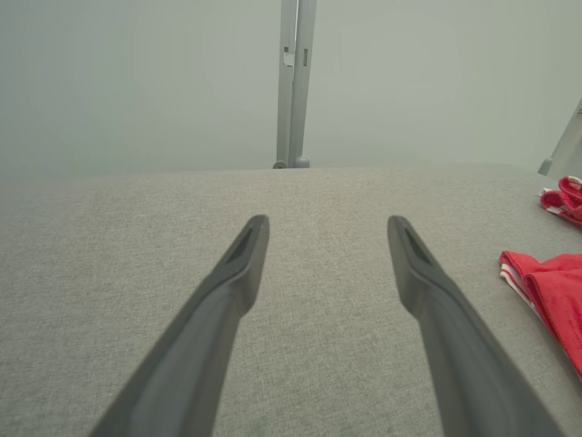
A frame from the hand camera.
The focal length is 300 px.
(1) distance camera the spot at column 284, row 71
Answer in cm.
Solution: Approx. 65.3 cm.
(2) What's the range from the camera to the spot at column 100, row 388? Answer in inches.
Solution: Approx. 6.8 in.
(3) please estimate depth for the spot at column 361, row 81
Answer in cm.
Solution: Approx. 70.6 cm.
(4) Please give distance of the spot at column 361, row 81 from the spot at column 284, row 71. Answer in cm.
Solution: Approx. 19.8 cm.
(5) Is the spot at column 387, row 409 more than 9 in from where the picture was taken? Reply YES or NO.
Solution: NO.
